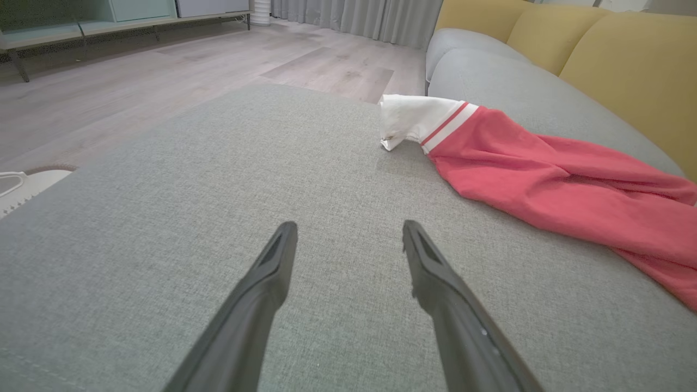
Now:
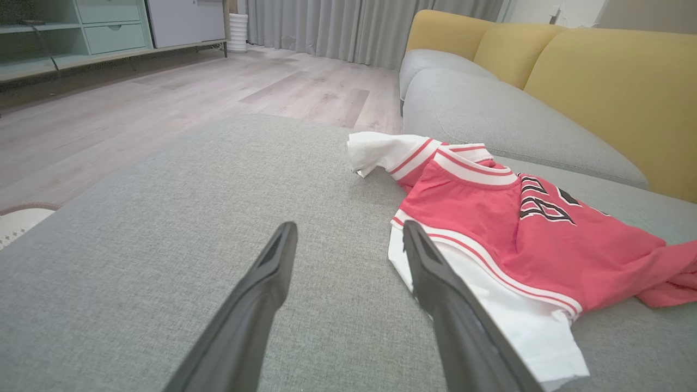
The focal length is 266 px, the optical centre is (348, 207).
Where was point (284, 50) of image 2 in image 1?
[308, 24]
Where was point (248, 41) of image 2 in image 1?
[272, 14]
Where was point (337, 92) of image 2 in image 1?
[360, 70]
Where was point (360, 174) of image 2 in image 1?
[387, 148]
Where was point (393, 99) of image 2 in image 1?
[418, 80]
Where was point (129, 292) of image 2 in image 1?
[146, 252]
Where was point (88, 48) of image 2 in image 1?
[113, 15]
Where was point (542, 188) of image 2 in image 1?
moved
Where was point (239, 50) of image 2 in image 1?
[263, 23]
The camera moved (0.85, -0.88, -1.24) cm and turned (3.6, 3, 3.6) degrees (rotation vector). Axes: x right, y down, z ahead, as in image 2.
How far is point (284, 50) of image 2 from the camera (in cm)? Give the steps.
Match in image 1: (308, 24)
Lens distortion: small
Corrected for the turn = (308, 24) rotated by (-3.6, -3, -3.6) degrees = (285, 49)
Parallax in x = 285 - 284 = 1 px, too small to triangulate
Depth by eye: about 341.9 cm
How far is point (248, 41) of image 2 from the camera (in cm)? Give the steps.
Match in image 1: (272, 14)
Lens distortion: small
Corrected for the turn = (272, 14) rotated by (-3.6, -3, -3.6) degrees = (249, 41)
Parallax in x = 249 - 248 = 1 px, too small to triangulate
Depth by eye: about 352.5 cm
